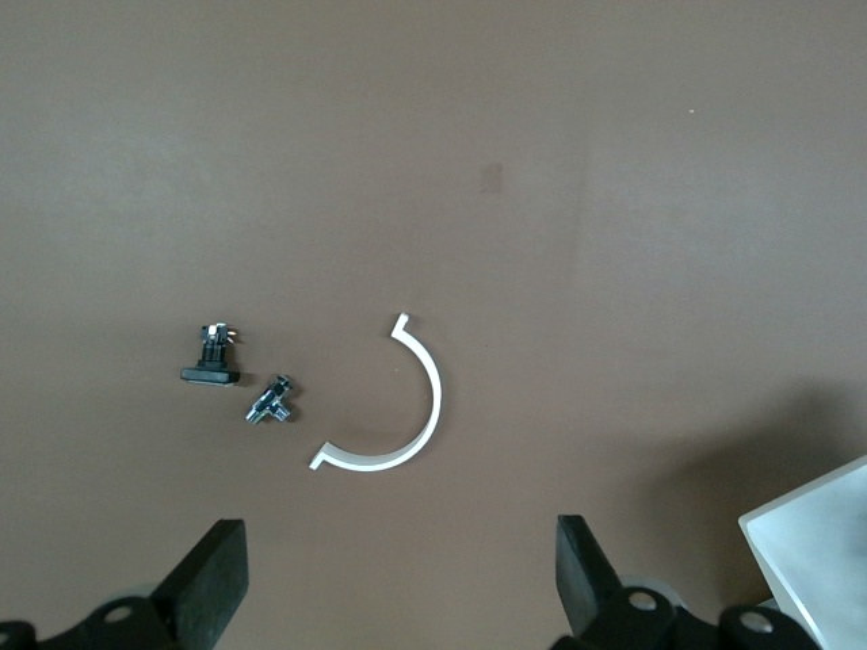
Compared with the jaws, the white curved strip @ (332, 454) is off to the left.
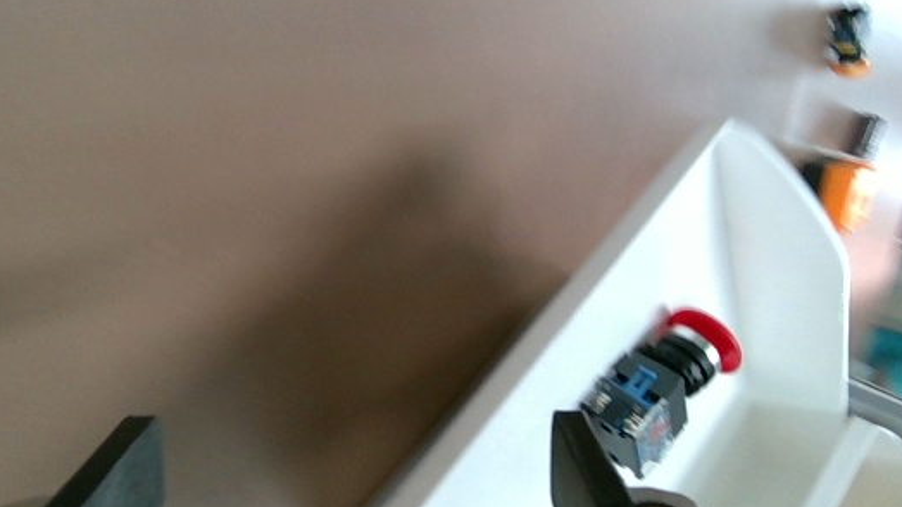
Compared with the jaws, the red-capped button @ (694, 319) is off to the right.
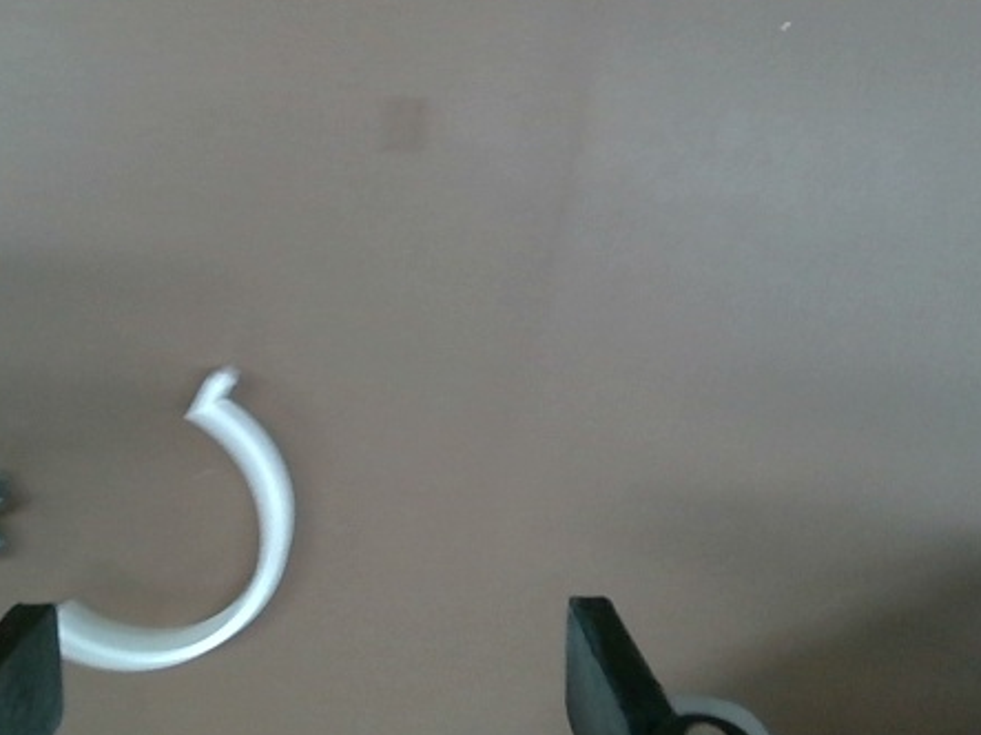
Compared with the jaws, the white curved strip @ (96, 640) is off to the left.
